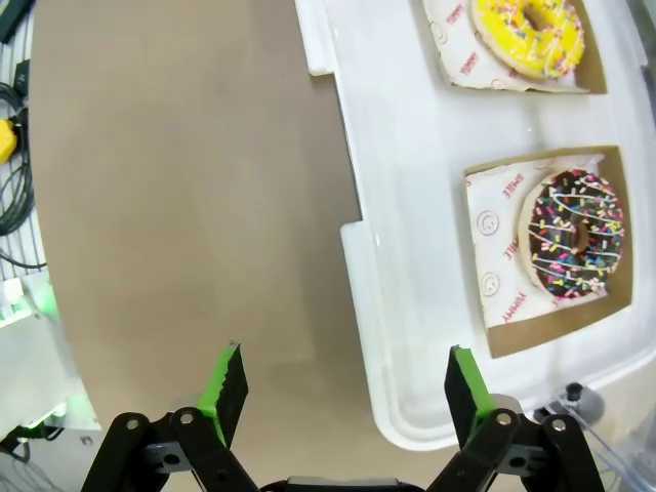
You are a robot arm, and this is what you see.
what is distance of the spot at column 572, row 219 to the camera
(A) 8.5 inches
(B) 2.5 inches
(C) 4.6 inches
A
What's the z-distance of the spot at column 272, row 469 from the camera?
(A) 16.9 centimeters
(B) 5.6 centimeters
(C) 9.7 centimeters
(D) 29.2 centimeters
D
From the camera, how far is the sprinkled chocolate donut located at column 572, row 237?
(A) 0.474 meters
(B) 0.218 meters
B
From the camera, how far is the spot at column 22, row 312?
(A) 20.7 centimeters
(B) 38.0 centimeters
B
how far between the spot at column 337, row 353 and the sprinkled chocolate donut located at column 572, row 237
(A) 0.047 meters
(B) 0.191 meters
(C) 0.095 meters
B
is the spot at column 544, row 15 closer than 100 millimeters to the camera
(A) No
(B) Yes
A
